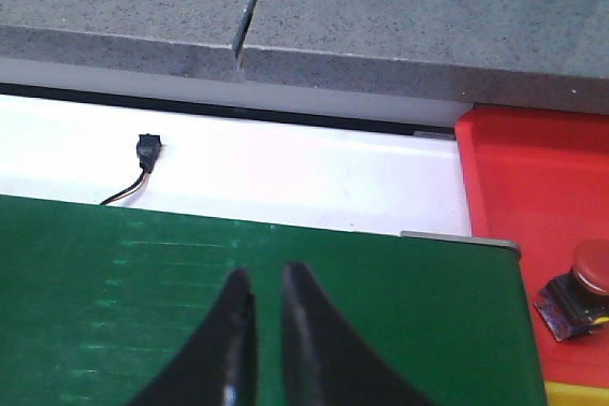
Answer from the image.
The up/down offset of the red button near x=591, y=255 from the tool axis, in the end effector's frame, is 10.6 cm down.
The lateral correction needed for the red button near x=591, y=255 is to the right.
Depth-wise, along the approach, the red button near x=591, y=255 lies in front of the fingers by 20.6 cm.
